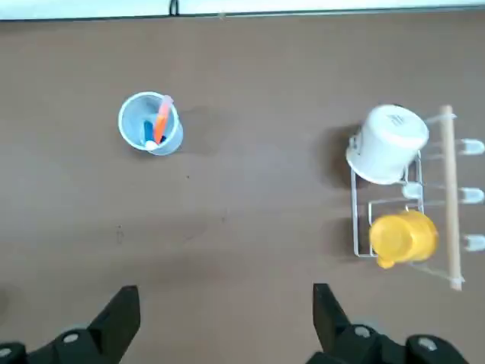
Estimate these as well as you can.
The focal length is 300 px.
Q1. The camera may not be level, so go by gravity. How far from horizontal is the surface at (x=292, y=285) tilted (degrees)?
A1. 0

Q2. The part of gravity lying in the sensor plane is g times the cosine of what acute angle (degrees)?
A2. 87

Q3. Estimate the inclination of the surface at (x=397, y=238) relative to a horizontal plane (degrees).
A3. 51

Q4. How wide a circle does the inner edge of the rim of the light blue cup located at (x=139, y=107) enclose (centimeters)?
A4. 8.0

